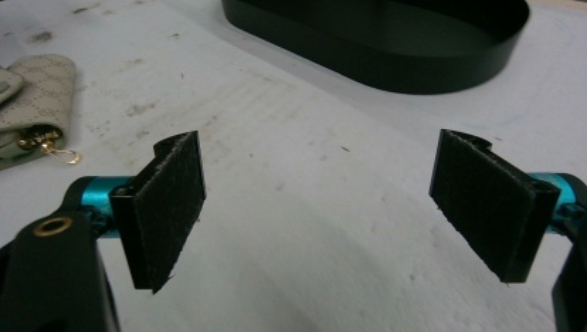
Need depth of the surface at x=533, y=162 from the camera.
A: 273 millimeters
B: 446 millimeters
C: 168 millimeters

C

How far away from the viewer does the surface at x=509, y=216 sit?
A: 36 millimeters
B: 73 millimeters

B

Identify the one closer to the camera: the surface at x=375, y=192 or the surface at x=202, y=141.
A: the surface at x=375, y=192
B: the surface at x=202, y=141

A

What's the 3D distance the surface at x=509, y=216 to the surface at x=202, y=141?
A: 172 millimeters
B: 361 millimeters
C: 1588 millimeters
D: 757 millimeters

A

